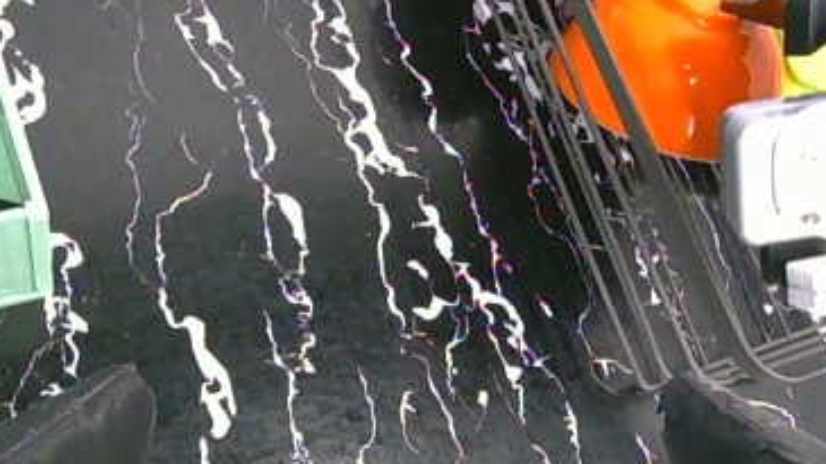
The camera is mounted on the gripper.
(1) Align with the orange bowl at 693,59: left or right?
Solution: Going by the photo, right.
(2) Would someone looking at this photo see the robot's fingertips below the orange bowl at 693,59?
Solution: Yes.
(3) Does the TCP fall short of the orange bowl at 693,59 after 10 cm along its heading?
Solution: yes
